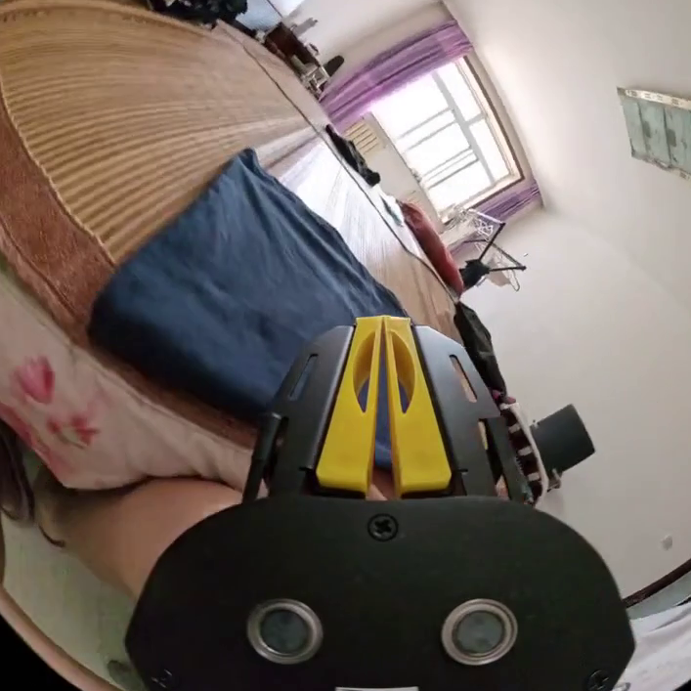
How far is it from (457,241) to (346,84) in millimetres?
3042

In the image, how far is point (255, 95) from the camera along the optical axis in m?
0.693

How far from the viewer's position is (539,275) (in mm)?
3528

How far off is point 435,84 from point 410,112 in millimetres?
671

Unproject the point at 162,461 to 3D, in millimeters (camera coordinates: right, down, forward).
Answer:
(-170, 109, 216)

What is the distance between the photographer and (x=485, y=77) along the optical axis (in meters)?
2.728

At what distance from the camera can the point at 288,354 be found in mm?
357

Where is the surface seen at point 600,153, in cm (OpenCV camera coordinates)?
(308.2, -229.2, 188.5)

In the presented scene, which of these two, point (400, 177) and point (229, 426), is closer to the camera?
point (229, 426)

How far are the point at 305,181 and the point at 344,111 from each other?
4013 millimetres

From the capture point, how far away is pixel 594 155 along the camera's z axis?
2005 mm

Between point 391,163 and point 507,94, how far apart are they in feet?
7.763

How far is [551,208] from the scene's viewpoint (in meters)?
3.889

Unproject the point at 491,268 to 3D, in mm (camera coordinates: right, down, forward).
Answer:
(1997, -1045, 3363)

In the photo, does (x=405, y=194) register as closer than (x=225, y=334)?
No

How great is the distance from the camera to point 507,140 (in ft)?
11.322

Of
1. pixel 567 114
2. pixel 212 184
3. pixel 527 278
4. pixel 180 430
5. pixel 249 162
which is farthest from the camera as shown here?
pixel 527 278

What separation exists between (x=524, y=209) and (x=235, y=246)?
583.1 cm

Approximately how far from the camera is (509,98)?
2745mm

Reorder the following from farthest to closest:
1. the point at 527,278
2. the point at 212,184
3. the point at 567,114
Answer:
1. the point at 527,278
2. the point at 567,114
3. the point at 212,184

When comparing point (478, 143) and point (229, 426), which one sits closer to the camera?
point (229, 426)

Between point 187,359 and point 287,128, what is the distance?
3.253 feet

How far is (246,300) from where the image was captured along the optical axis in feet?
1.108
